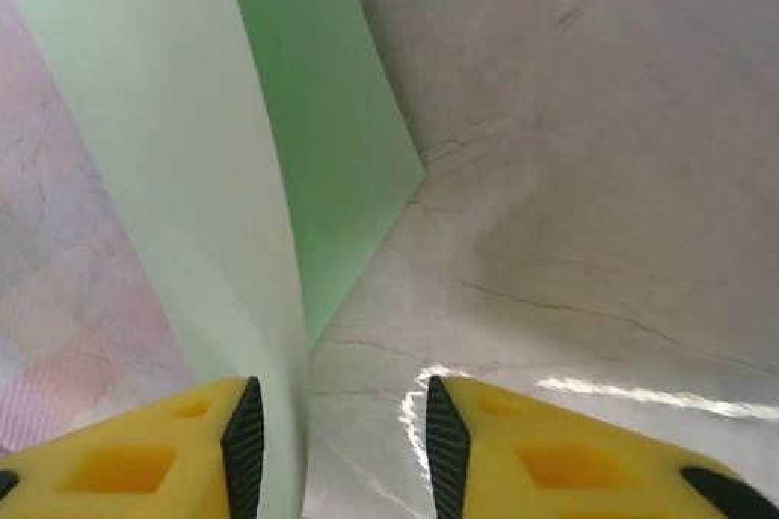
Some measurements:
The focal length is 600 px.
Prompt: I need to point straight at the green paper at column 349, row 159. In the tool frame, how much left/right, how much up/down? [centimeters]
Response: 0.1 right, 3.2 up

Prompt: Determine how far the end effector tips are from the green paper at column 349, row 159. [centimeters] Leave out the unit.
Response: 4.0

